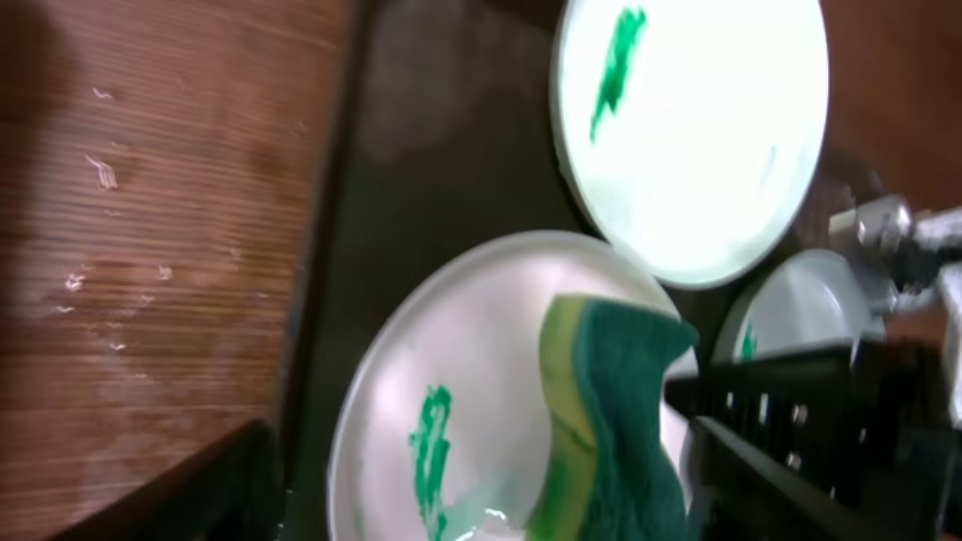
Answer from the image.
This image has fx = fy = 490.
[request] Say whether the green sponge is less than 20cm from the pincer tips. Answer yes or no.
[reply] yes
